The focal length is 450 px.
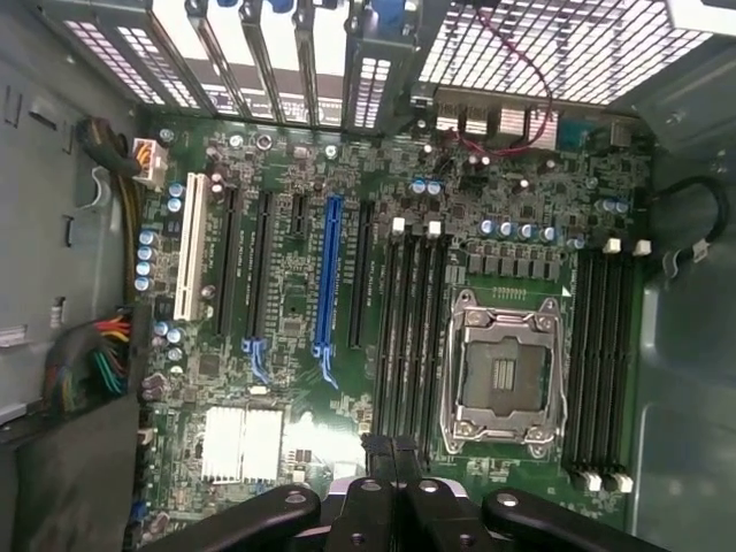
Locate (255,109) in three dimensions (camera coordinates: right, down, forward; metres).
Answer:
(-0.065, -0.100, 0.262)

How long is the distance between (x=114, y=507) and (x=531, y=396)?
24.5 centimetres

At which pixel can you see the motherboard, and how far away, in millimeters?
(346, 345), 281 millimeters

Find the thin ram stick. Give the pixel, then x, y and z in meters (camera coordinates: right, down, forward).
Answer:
(398, 345), at (0.019, 0.040, 0.282)

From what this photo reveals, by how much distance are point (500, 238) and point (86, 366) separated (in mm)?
242

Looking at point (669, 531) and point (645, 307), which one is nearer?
point (669, 531)

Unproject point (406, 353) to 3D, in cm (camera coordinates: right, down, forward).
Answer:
(2.4, 4.5, 28.2)

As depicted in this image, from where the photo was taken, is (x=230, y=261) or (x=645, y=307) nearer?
(x=230, y=261)

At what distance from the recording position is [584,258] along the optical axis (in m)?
0.291

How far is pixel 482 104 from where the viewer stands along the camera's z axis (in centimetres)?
26.5

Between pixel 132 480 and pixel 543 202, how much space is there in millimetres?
294

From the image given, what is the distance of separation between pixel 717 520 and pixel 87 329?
33.0cm

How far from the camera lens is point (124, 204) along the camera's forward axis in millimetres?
260

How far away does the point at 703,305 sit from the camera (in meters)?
0.253

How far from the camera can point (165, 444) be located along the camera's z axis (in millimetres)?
271

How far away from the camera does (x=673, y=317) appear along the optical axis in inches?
10.84

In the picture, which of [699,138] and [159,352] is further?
[159,352]

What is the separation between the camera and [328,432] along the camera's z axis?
0.913 feet

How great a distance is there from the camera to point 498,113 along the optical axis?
0.264 m
